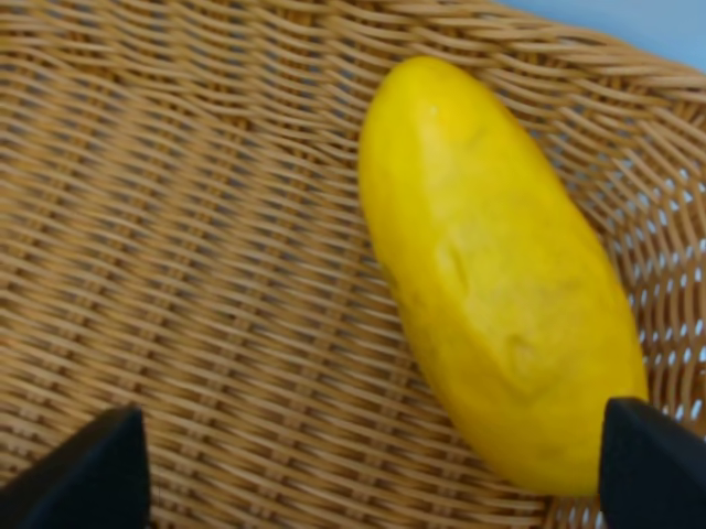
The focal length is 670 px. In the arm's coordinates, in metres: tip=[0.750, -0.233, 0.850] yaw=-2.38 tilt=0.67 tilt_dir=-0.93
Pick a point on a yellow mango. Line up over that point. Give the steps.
Yellow mango: pixel (519, 324)
Where the gripper would land: (324, 441)
Error right in the image ≈ 0.040 m
Error up in the image ≈ 0.026 m
Image right, in the arm's axes = (cos(yaw), sin(yaw)) = (cos(-2.38), sin(-2.38)) = (-0.724, -0.690)
Image up, in the arm's axes = (-sin(yaw), cos(yaw)) = (0.690, -0.724)
Move = error right × image right + error up × image up = 0.040 × (-0.724, -0.690) + 0.026 × (0.690, -0.724) = (-0.011, -0.046) m
Target = tip + move = (0.750, -0.233) + (-0.011, -0.046) = (0.739, -0.279) m
Length of the move = √((-0.011)² + (-0.046)²) = 0.047 m
Lined up before moving (within 0.02 m)? 0.047 ≥ 0.02, so no
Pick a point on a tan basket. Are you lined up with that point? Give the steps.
Tan basket: pixel (190, 272)
Where the gripper would land: (324, 441)
Error right in the image ≈ -0.044 m
Error up in the image ≈ 0.053 m
Image right, in the arm's axes = (cos(yaw), sin(yaw)) = (cos(-2.38), sin(-2.38)) = (-0.724, -0.690)
Image up, in the arm's axes = (-sin(yaw), cos(yaw)) = (0.690, -0.724)
Move = error right × image right + error up × image up = -0.044 × (-0.724, -0.690) + 0.053 × (0.690, -0.724) = (0.068, -0.008) m
Target = tip + move = (0.750, -0.233) + (0.068, -0.008) = (0.818, -0.241) m
Length of the move = √(0.068² + (-0.008)²) = 0.068 m
Lined up (within 0.02 m)? 0.068 ≥ 0.02, so no
